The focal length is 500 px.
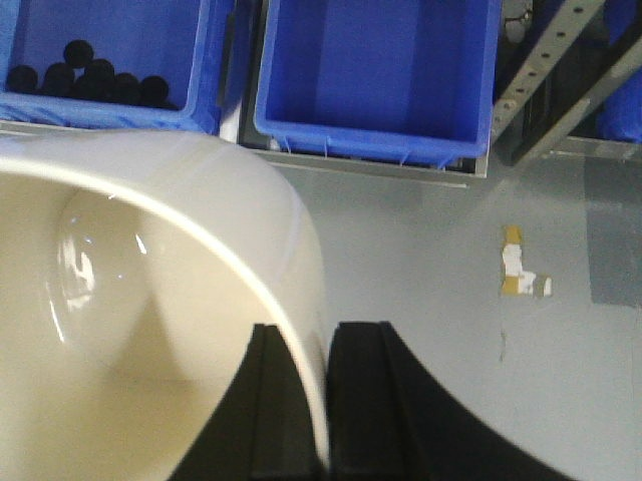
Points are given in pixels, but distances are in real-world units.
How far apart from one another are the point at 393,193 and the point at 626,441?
0.679m

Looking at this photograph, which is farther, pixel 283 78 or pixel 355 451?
pixel 283 78

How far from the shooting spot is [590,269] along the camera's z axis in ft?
3.565

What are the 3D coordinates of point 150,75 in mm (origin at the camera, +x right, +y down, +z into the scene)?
(-319, -283, 947)

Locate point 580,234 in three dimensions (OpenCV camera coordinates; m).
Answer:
(0.563, 0.020, 1.101)

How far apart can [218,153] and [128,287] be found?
74 millimetres

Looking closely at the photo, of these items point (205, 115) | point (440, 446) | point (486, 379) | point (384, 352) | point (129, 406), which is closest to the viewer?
point (440, 446)

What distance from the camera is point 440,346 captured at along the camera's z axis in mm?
1046

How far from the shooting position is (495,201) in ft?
3.632

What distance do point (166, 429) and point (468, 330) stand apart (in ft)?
3.191

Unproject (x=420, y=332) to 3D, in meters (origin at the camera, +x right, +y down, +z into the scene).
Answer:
(0.207, 0.222, 1.048)

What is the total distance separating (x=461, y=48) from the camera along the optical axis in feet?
2.976

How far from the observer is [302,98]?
95.3cm

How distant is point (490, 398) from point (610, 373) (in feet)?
0.837

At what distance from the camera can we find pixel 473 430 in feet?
0.240

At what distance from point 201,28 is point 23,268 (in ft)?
2.137

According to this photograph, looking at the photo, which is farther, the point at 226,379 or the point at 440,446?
the point at 226,379

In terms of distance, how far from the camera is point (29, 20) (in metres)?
0.950

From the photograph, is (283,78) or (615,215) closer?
(283,78)

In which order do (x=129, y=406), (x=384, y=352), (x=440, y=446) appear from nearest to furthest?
(x=440, y=446) → (x=384, y=352) → (x=129, y=406)

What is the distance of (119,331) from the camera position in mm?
174

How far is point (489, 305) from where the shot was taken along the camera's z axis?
3.507 ft

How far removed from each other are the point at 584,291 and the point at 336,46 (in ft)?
2.384
